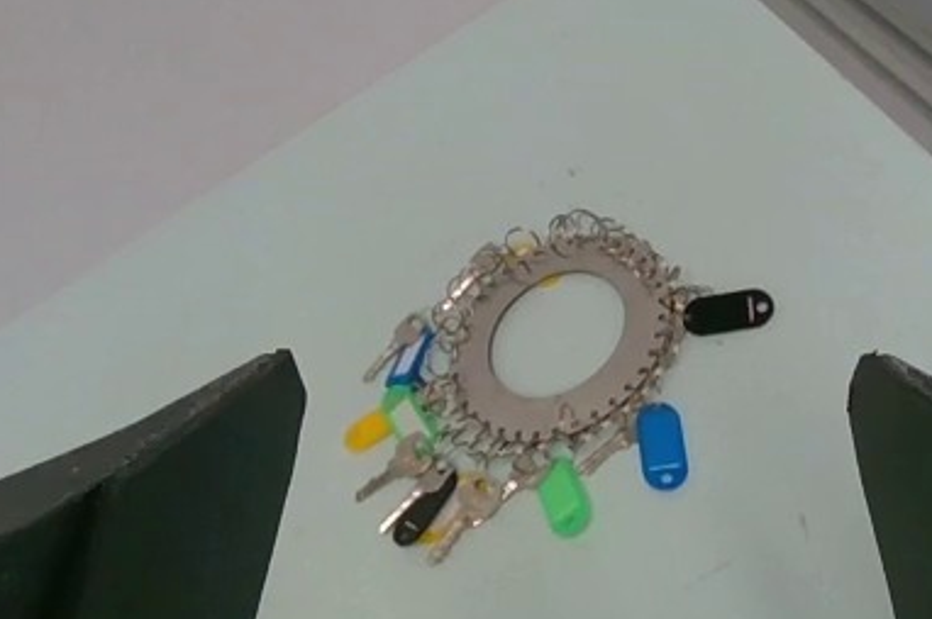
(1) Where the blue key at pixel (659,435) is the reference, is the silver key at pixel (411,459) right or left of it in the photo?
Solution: left
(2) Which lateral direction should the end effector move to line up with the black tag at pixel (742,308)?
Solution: right
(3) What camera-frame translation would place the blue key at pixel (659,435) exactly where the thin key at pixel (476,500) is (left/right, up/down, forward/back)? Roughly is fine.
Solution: left: 10 centimetres, down: 4 centimetres and forward: 3 centimetres
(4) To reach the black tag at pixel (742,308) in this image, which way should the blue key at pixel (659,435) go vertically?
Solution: up
